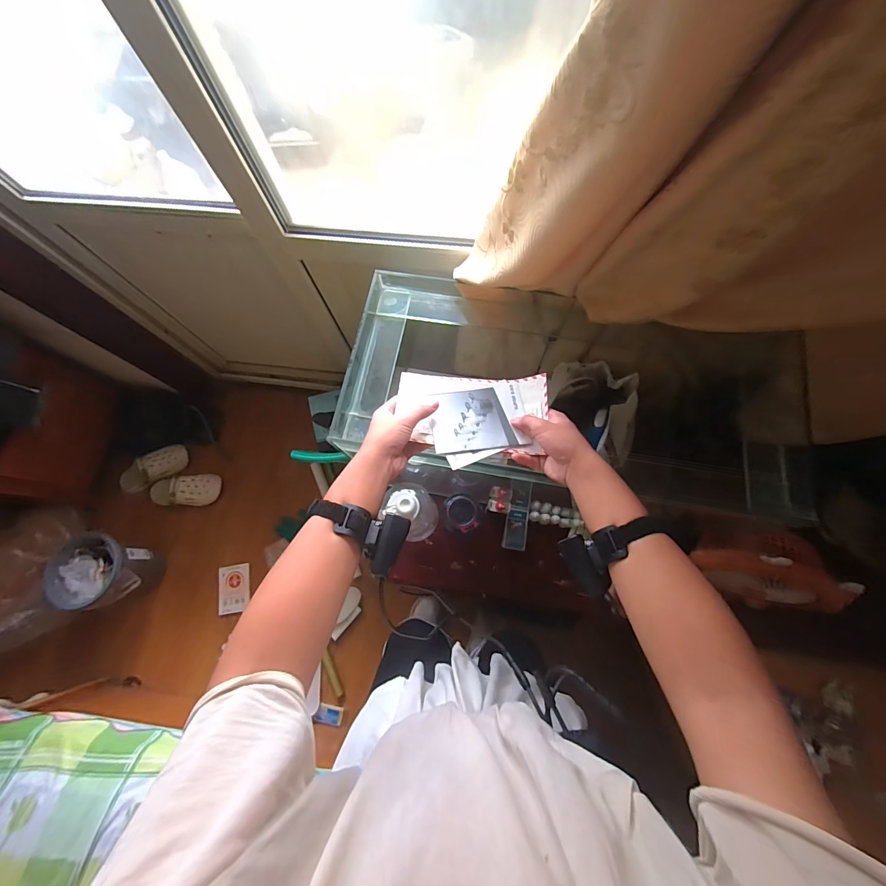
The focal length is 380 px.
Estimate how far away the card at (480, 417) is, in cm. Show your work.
Edge pixels: (432, 438), (518, 438)
True size ~ 12.4 cm
Size in pixels = 518 - 432 = 86 px
Distance = focal length * true size / size in pixels = 380 * 12.4 / 86 = 54.8 cm
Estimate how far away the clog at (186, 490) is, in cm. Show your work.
Edge pixels: (149, 490), (222, 490)
True size ~ 29.6 cm
Size in pixels = 222 - 149 = 73 px
Distance = focal length * true size / size in pixels = 380 * 29.6 / 73 = 154.1 cm
